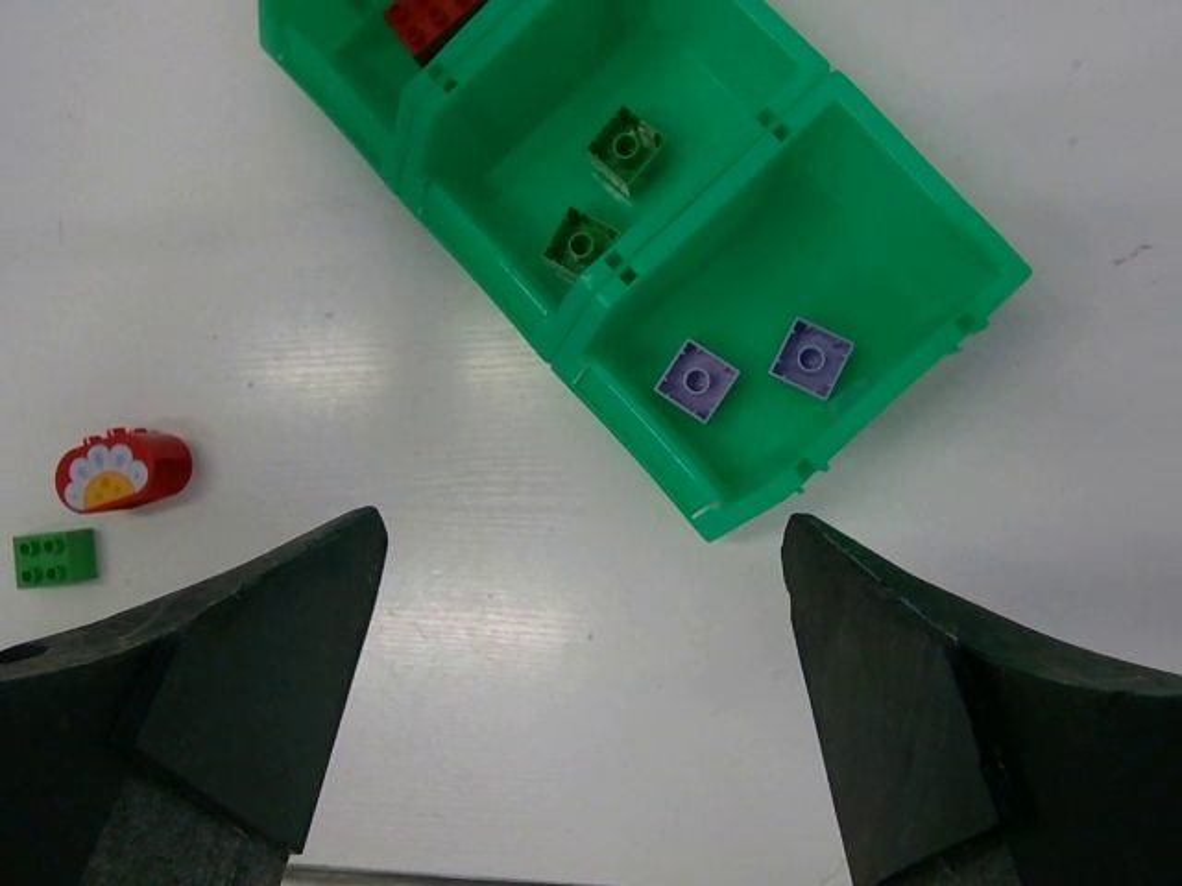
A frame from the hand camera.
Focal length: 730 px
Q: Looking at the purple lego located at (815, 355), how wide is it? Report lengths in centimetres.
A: 3.1 centimetres
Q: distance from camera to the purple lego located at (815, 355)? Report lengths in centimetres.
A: 36.5 centimetres
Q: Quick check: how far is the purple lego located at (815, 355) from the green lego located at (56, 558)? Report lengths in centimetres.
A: 44.6 centimetres
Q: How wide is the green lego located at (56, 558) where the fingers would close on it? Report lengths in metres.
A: 0.030 metres
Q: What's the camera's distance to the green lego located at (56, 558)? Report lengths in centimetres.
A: 42.2 centimetres
